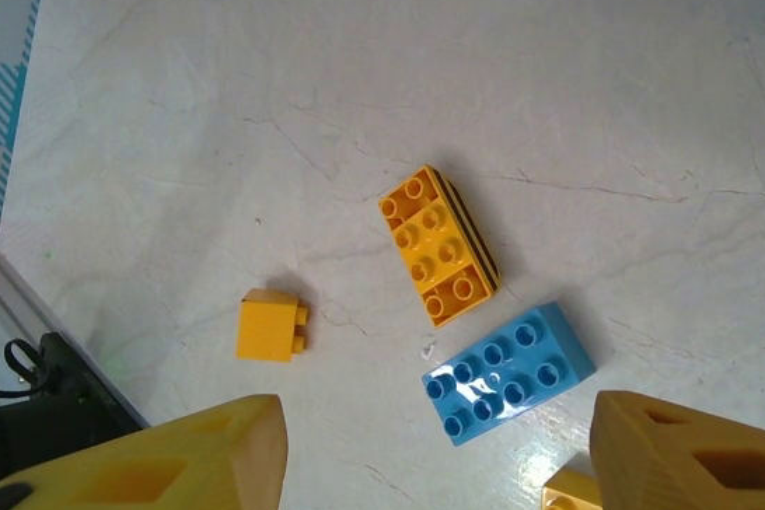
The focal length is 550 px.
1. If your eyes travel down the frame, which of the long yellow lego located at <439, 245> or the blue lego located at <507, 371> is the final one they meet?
the blue lego
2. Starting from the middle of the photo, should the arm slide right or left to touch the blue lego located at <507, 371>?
right
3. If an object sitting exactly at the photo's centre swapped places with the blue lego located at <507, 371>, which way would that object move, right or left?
right
